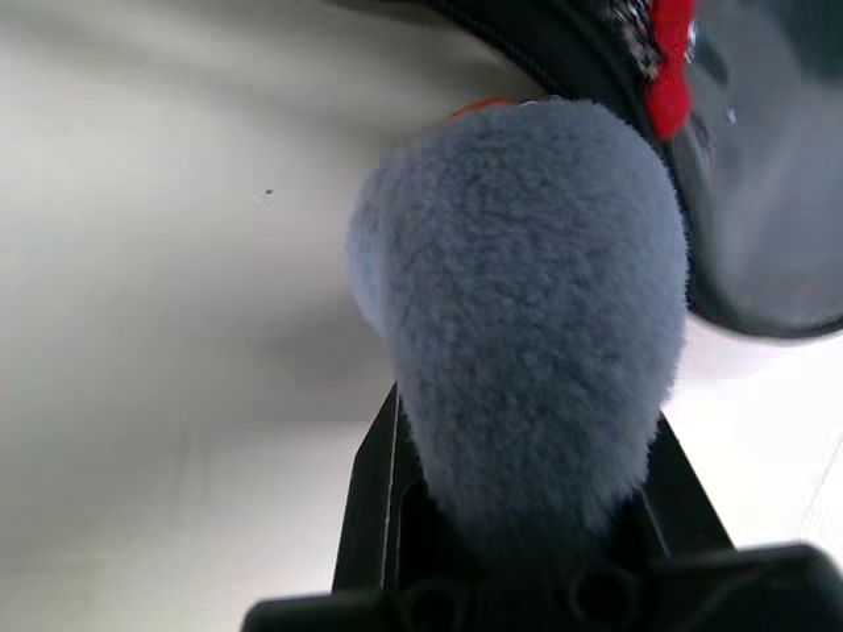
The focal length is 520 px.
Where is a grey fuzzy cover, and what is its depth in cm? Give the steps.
Location: (527, 303)
Edge pixels: (465, 114), (615, 507)
Size in pixels = √((615 − 465)² + (507 − 114)²) = 421 px
Real size ≈ 4.8 cm
Distance from the camera = focal length × real size / size in pixels = 520 × 4.8 / 421 = 5.9 cm
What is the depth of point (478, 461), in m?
0.055
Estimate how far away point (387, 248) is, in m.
0.061
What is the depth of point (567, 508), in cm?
5.5
